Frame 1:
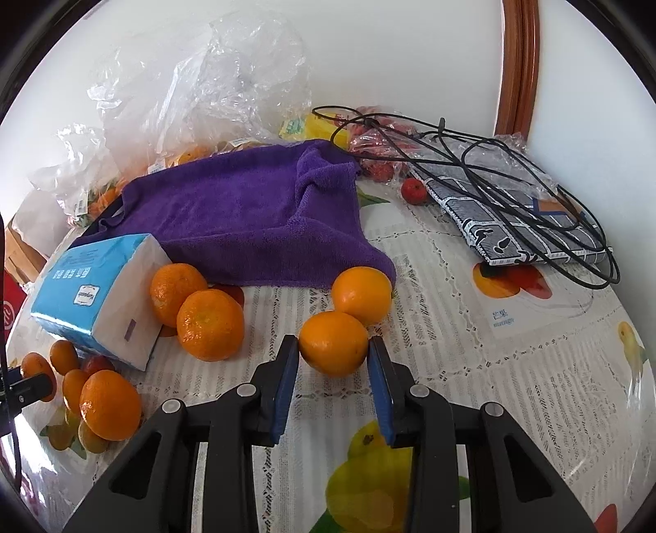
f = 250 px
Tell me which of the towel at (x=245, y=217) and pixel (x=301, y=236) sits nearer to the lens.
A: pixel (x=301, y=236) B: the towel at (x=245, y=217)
A

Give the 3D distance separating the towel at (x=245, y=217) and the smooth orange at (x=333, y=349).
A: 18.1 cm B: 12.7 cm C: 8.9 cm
A

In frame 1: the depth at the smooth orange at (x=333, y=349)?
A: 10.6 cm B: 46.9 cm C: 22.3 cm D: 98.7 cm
A

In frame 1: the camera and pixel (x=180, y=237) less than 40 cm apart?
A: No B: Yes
B

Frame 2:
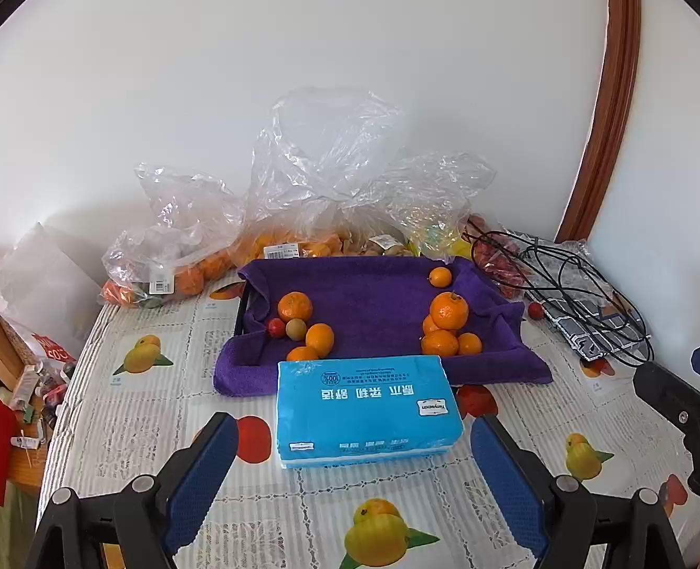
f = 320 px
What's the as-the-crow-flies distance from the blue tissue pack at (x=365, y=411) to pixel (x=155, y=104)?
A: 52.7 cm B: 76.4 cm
A

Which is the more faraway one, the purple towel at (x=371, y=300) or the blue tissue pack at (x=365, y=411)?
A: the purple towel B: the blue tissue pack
A

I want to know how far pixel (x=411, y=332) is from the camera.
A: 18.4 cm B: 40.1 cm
B

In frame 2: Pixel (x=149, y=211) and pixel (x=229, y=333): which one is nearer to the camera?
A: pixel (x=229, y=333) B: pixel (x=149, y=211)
A

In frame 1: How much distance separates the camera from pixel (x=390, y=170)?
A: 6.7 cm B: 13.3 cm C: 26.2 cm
C

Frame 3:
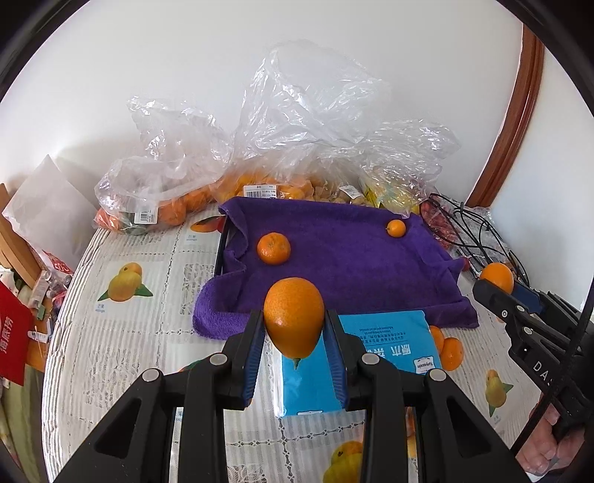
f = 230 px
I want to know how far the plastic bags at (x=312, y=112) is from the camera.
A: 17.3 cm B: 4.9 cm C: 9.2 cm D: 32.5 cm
A

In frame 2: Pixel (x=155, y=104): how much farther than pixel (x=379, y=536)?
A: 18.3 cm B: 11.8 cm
A

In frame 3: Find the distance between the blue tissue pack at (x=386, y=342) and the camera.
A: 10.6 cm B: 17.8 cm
B

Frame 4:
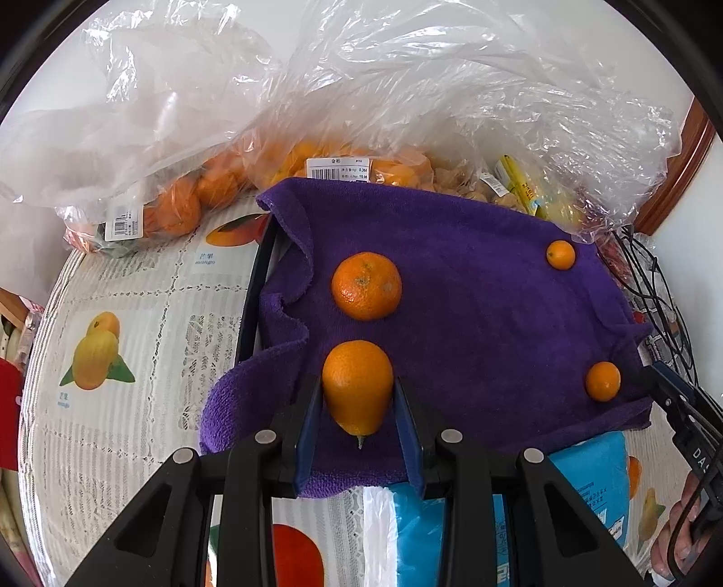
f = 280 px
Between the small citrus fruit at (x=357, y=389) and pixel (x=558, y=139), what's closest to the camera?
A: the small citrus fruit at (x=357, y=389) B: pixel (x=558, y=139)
A

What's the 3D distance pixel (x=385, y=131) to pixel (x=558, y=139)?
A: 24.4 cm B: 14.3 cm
B

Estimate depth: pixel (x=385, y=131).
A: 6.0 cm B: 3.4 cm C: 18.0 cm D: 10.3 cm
C

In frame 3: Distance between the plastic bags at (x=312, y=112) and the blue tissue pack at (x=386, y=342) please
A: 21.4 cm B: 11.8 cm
A

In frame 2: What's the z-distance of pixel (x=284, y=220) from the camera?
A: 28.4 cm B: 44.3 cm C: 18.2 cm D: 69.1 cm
B

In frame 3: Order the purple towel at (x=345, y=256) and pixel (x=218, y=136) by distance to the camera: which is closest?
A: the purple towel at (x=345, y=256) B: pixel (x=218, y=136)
B

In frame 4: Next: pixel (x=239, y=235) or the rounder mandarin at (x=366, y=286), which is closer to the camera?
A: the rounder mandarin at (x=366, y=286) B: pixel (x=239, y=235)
A

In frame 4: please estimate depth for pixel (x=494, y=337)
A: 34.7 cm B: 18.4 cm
B

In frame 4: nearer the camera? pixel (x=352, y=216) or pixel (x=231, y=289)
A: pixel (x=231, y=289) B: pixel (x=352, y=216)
A

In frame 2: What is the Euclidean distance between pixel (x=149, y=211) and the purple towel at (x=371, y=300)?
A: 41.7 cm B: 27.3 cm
A

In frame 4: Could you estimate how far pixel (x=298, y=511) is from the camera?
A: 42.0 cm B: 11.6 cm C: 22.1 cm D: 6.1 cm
B

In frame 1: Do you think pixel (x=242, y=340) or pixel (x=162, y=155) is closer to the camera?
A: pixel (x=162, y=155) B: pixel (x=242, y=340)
B

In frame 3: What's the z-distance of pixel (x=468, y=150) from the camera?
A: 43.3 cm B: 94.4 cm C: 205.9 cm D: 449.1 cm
A

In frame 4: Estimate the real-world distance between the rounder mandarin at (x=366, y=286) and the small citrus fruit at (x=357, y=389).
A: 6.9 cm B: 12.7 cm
A

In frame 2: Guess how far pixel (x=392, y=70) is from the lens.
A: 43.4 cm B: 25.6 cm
A

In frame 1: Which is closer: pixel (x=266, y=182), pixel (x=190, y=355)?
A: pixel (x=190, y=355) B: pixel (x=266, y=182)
A

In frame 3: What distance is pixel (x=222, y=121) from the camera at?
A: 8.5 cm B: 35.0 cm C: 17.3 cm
B

